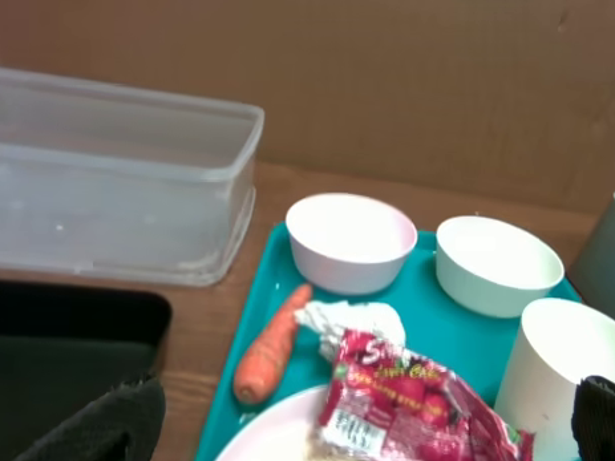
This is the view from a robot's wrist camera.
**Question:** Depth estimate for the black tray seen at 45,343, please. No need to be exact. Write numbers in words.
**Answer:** Twenty-eight centimetres.

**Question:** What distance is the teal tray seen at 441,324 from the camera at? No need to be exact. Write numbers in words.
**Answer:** Thirty-seven centimetres.

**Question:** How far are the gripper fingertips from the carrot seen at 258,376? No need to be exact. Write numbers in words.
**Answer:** Eighteen centimetres.

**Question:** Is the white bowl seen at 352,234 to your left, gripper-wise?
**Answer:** Yes.

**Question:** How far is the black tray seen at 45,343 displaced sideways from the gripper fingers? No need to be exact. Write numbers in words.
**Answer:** Left by twenty-one centimetres.

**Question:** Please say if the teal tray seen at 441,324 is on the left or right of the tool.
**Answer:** Right.

